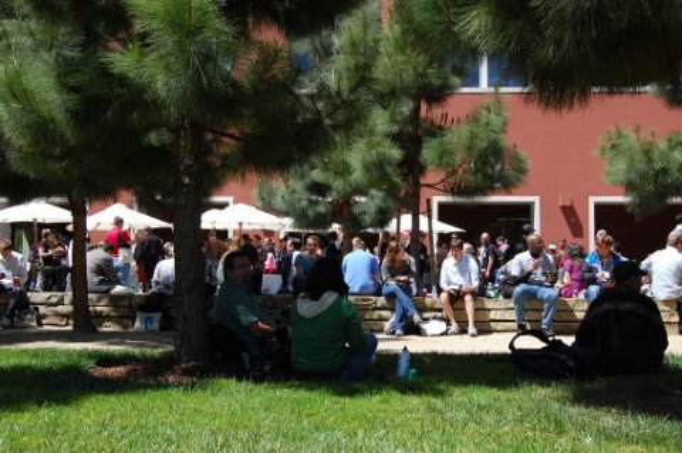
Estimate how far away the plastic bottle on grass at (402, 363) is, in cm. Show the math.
Endpoints: (404, 346), (402, 378)
Real size: about 27.1 cm
Size in pixels = sqrt((404 - 402)^2 + (378 - 346)^2) = 32 px
Focal length: about 910 px
Distance = focal length * real size / size in pixels = 910 * 27.1 / 32 = 770.7 cm
